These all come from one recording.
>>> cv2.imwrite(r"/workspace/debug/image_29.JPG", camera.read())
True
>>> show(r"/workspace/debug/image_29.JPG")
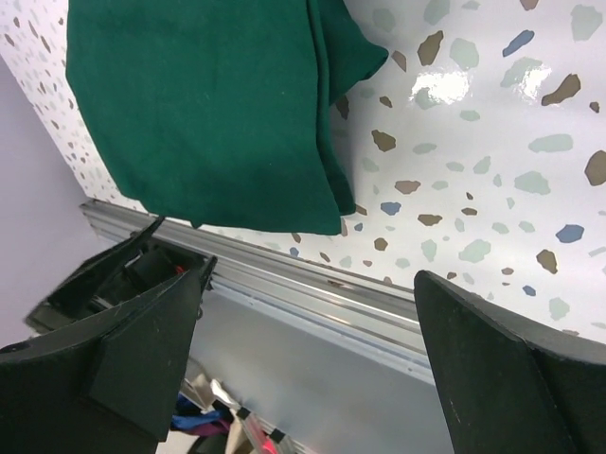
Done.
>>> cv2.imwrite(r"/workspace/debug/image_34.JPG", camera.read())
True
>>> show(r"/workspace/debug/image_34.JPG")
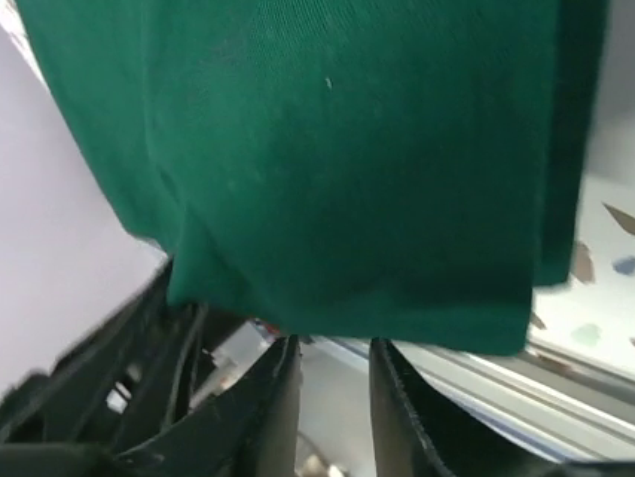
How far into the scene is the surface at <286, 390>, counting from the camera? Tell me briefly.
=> 11.2 cm or so.
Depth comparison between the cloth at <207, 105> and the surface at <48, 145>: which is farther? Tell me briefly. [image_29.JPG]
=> I'd go with the surface at <48, 145>.
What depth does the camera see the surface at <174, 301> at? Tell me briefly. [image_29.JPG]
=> Depth: 12.0 cm.
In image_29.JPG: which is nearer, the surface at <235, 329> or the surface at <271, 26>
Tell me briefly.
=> The surface at <271, 26>, I think.
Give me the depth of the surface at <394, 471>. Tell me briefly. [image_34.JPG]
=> It's about 8.6 cm away.
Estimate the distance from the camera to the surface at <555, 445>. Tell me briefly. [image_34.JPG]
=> Somewhere near 31.9 cm.
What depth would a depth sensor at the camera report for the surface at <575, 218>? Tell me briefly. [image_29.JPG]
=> It's roughly 22.1 cm from the lens.
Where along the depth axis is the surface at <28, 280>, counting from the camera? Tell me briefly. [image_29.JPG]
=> Approximately 71.6 cm.
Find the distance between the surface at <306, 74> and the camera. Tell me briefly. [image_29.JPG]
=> The depth is 19.5 cm.
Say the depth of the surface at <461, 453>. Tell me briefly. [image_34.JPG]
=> Roughly 7.3 cm.
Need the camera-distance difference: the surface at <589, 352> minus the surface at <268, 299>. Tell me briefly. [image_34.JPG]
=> About 7.1 cm.
